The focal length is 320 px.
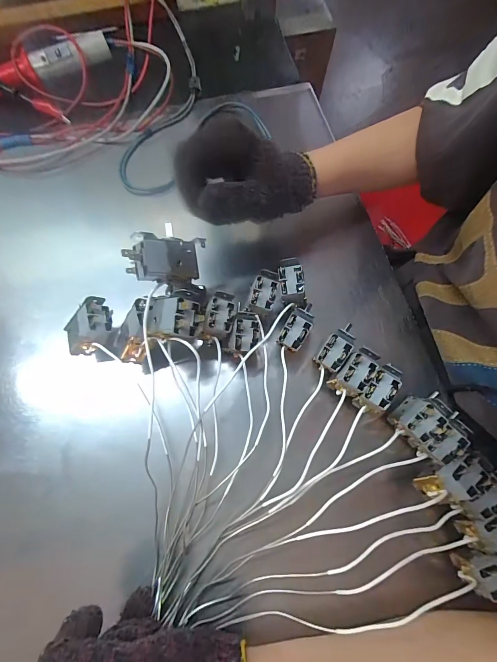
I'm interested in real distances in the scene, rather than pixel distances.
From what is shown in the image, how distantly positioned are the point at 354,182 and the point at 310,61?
1.909ft

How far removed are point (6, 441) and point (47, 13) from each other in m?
1.731

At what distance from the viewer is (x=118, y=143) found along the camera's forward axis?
16.83 inches

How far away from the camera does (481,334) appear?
32.2 cm

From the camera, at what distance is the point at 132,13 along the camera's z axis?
1.614ft

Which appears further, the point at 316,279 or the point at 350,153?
the point at 316,279

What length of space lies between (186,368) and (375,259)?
0.263 m

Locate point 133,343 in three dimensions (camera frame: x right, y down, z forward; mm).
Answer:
(-105, 12, 287)

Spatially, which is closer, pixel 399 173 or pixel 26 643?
pixel 399 173

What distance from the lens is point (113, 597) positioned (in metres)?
2.066

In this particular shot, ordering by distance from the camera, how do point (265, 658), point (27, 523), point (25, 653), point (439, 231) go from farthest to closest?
point (27, 523) → point (25, 653) → point (439, 231) → point (265, 658)

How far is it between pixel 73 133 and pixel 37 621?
2.720 metres

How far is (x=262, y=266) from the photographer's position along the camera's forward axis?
0.393 metres

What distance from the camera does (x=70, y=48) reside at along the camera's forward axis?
1.384ft

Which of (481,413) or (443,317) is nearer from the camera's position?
(481,413)

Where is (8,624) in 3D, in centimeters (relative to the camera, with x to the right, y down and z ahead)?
(-139.7, 171.1, 183.9)

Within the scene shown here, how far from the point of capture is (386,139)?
0.332 metres

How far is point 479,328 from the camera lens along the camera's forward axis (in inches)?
12.75

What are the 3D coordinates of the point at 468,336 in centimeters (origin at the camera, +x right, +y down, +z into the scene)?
(22.8, 0.6, 32.7)

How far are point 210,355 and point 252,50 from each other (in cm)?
55.2

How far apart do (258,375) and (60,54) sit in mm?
501

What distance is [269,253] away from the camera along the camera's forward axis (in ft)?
1.309

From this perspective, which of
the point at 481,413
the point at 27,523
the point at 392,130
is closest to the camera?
the point at 481,413
